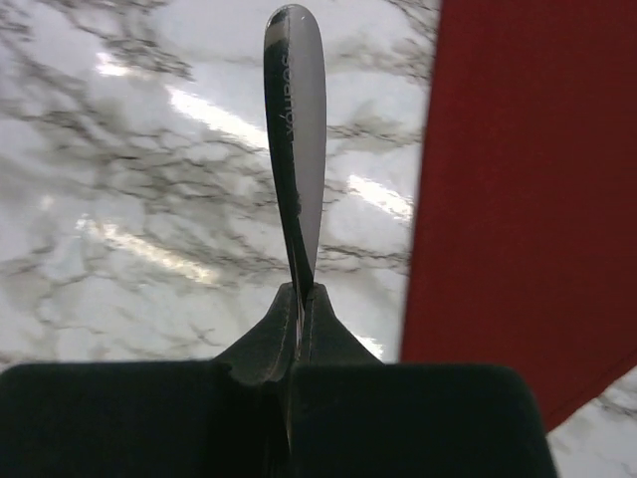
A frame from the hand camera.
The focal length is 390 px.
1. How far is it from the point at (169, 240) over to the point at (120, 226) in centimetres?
4.0
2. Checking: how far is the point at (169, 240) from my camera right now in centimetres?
31.2
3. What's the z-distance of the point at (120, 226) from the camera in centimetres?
30.9
